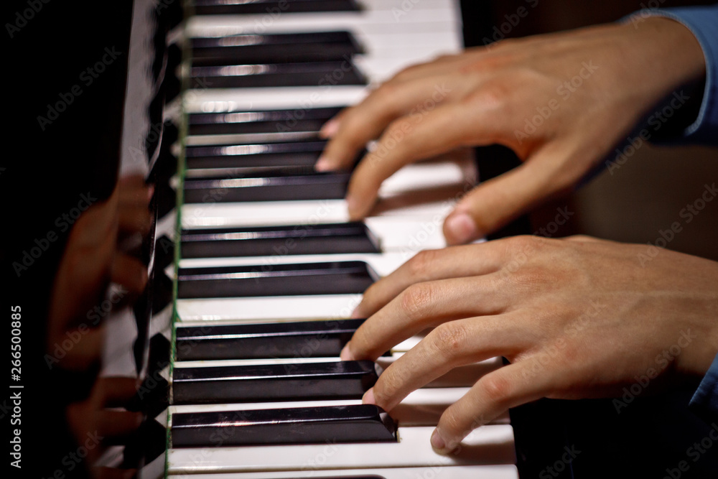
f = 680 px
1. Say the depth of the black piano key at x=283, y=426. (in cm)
29 cm
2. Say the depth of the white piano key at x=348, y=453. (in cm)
29 cm
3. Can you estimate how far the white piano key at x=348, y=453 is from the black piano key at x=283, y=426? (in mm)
30 mm
